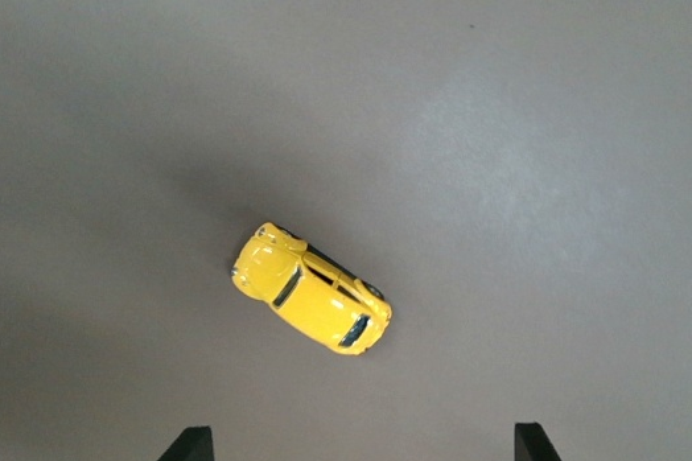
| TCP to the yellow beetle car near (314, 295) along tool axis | 14.2 cm |
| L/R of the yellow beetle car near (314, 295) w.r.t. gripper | left |
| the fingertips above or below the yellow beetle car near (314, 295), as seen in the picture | below |
